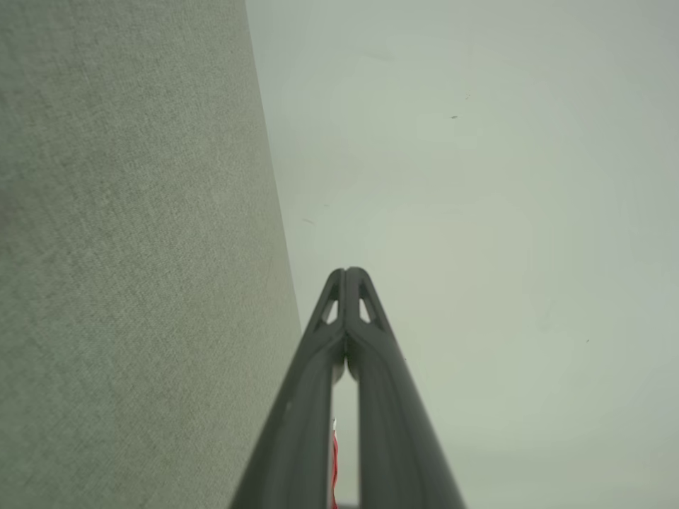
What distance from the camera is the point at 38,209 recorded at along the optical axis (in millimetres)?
131

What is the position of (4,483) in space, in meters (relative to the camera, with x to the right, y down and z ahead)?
(-0.126, 0.086, 0.115)

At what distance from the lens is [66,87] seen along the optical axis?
5.65 inches

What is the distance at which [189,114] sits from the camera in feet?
0.81

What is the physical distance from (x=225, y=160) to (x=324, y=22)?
0.29m

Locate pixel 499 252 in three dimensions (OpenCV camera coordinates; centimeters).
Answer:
(27.4, -0.5, 57.9)

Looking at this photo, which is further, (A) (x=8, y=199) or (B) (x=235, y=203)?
(B) (x=235, y=203)

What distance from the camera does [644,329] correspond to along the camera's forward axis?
0.61m

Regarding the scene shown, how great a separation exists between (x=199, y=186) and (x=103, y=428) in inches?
6.67

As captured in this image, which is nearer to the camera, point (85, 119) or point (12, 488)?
point (12, 488)

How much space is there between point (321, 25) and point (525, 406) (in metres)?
0.81

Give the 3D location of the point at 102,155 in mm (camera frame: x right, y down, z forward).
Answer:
(-114, -48, 163)

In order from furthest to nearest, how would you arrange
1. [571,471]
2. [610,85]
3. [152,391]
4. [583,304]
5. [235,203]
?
[571,471] → [583,304] → [610,85] → [235,203] → [152,391]

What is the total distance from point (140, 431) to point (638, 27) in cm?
69.3

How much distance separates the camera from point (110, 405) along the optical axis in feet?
0.54

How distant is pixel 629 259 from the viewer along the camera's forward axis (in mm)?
563

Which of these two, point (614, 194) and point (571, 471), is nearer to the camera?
point (614, 194)

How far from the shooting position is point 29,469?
12.4 centimetres

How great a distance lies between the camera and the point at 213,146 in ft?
0.93

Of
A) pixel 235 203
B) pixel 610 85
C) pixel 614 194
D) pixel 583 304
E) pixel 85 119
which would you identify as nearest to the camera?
pixel 85 119

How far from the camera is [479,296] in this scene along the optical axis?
617mm

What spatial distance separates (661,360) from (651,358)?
2.3 cm

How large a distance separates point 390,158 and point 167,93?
0.38m
